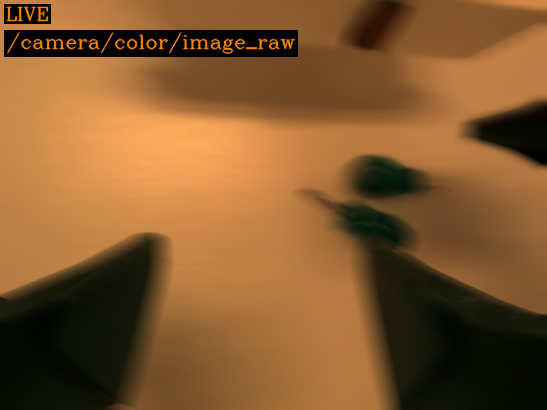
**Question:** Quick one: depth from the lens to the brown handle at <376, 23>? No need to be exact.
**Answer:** about 9 inches

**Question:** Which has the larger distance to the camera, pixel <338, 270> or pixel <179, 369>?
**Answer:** pixel <338, 270>

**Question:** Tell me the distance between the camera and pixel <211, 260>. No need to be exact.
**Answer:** about 12 inches

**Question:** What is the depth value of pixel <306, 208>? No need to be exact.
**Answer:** about 13 inches

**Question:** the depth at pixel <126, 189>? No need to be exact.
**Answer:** about 12 inches

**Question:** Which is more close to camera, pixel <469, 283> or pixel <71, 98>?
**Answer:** pixel <71, 98>

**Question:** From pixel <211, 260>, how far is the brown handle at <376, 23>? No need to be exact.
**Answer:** about 8 inches

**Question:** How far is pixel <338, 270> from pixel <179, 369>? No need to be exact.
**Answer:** about 6 inches

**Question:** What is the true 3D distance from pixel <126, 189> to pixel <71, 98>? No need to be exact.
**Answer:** about 3 inches

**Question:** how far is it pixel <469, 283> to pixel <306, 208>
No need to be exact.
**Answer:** about 7 inches

